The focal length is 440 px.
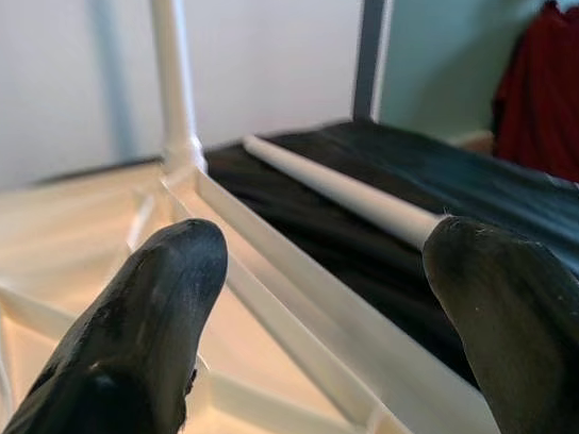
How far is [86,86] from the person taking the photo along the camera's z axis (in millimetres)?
552

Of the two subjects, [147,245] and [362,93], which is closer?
[147,245]

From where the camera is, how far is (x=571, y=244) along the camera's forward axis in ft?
1.684

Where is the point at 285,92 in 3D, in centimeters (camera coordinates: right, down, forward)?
(-0.6, -23.2, 80.2)

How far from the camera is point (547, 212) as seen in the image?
0.592 meters

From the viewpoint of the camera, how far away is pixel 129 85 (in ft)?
1.913

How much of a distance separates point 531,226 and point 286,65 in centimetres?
49.0

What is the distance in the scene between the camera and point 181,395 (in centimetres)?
7.3

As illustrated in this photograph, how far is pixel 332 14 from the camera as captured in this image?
2.706 feet

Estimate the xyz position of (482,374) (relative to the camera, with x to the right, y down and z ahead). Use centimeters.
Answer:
(3.5, 2.8, 7.7)

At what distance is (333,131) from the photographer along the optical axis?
2.962 ft

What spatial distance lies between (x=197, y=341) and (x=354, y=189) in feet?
1.499

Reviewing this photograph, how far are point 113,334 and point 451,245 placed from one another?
0.067 meters

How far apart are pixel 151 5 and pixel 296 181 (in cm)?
30.7

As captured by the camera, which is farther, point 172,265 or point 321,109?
point 321,109

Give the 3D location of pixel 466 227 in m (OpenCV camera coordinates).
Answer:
(0.037, 0.002, 0.089)

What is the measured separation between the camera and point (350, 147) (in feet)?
2.845

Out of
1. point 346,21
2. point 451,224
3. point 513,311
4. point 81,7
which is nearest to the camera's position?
point 513,311

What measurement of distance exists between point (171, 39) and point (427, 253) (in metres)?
0.426

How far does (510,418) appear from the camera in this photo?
0.070 m

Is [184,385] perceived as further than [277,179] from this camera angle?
No

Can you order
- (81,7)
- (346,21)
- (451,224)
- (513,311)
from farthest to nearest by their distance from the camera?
(346,21)
(81,7)
(451,224)
(513,311)
